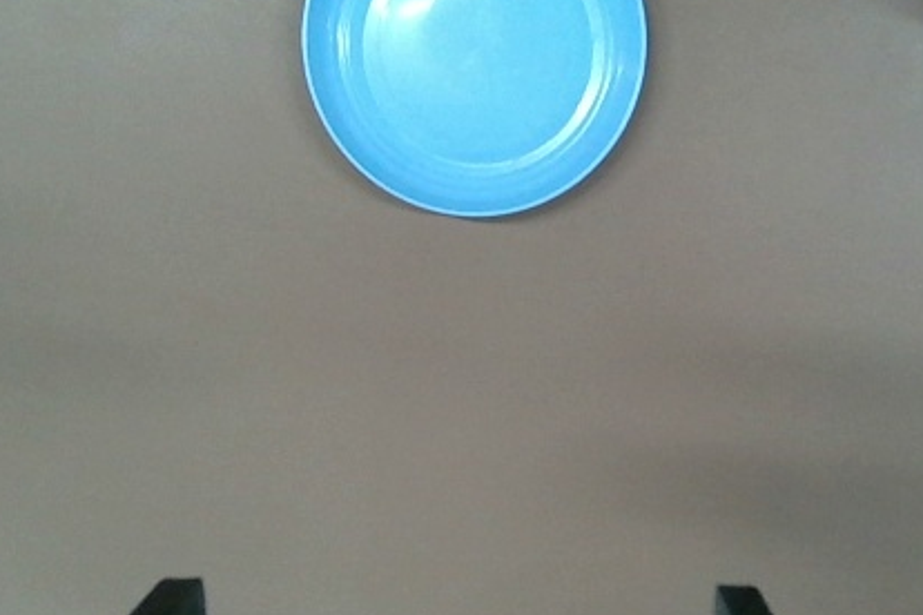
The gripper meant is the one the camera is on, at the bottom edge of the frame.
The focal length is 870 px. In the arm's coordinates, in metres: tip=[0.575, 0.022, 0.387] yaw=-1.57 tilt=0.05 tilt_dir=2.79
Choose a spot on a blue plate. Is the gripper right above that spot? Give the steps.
Blue plate: pixel (478, 32)
Where the gripper would land: (513, 283)
Gap right in the image ≈ -0.018 m
Gap up in the image ≈ 0.153 m
Image right, in the arm's axes = (cos(yaw), sin(yaw)) = (cos(-1.57), sin(-1.57)) = (0.001, -1.000)
Image up, in the arm's axes = (-sin(yaw), cos(yaw)) = (1.000, 0.001)
Move = gap right * image right + gap up * image up = -0.018 * (0.001, -1.000) + 0.153 * (1.000, 0.001) = (0.153, 0.018) m
New position = tip + move = (0.575, 0.022) + (0.153, 0.018) = (0.728, 0.040) m
Distance to move = sqrt(0.153^2 + 0.018^2) = 0.154 m
Lined up (within 0.02 m)? 0.154 >= 0.02, so no
